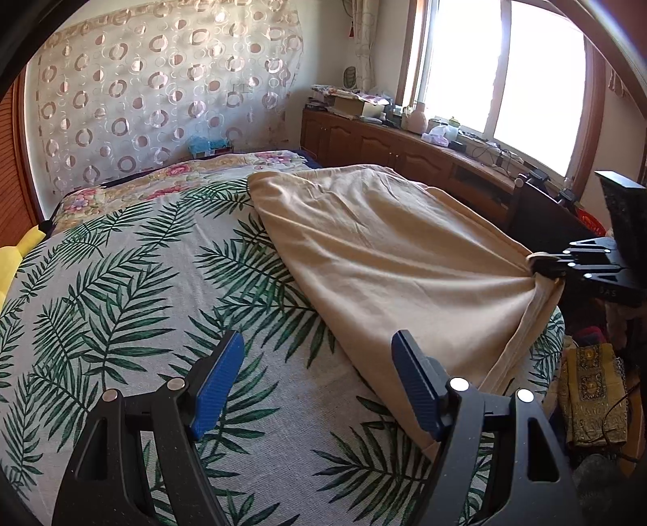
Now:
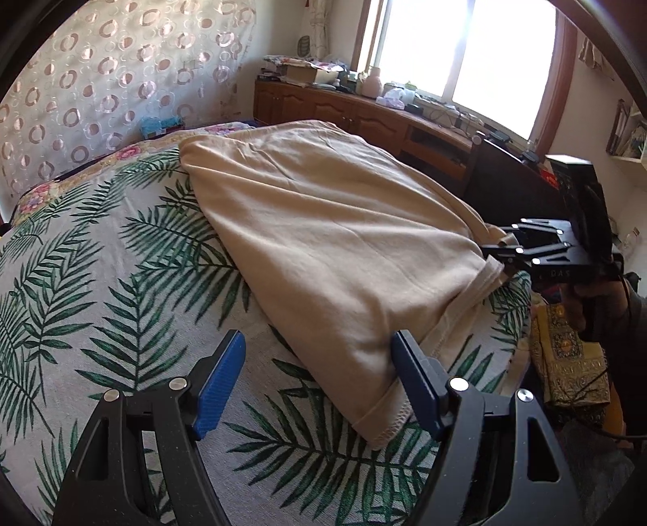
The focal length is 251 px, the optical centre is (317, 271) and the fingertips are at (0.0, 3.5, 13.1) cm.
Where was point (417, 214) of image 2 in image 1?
[474, 263]
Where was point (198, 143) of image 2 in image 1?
[269, 179]
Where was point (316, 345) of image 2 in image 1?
[386, 381]
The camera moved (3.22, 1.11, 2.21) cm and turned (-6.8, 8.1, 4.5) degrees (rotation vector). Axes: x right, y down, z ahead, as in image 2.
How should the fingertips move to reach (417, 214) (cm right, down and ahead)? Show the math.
Same point in image 1: (474, 263)
Lens distortion: too large to triangulate
Estimated depth ≈ 22.2 cm
Right of the camera ≈ 9.6 cm
Down from the camera ≈ -5.5 cm
From the fingertips = (right, down, depth) - fingertips = (9.6, -5.5, 22.2) - (0.0, 3.5, 13.1) = (9.6, -9.0, 9.1) cm
Between the fingers? no
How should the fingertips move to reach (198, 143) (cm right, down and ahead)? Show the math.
Same point in image 1: (269, 179)
Lens distortion: too large to triangulate
Estimated depth ≈ 24.4 cm
Right of the camera ≈ -14.1 cm
Down from the camera ≈ -15.2 cm
From the fingertips = (right, down, depth) - fingertips = (-14.1, -15.2, 24.4) - (0.0, 3.5, 13.1) = (-14.1, -18.7, 11.3) cm
Between the fingers? no
